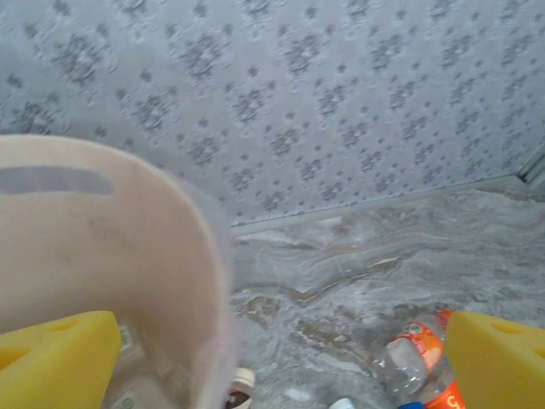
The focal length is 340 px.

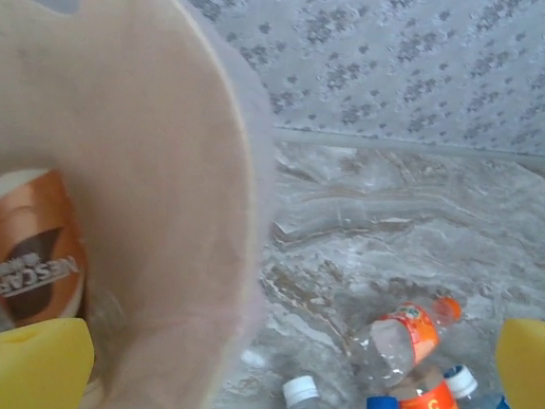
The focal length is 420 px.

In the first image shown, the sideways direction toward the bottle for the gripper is right.
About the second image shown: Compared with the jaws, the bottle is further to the right in the image.
